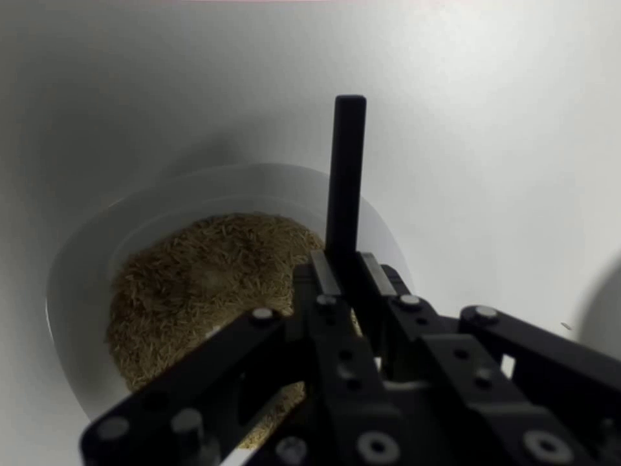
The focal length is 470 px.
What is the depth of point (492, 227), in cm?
28.7
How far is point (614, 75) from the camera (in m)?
0.258
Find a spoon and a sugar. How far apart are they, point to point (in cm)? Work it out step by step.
Spoon: pixel (347, 167), depth ≈ 16.0 cm
Sugar: pixel (219, 271), depth ≈ 29.8 cm
Difference across the image ≈ 7.3 cm
Depth difference = 29.8 − 16.0 = 13.8 cm
Total distance = √(difference across the image² + depth difference²) = √(7.3² + 13.8²) = 15.6 cm
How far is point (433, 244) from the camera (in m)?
0.291
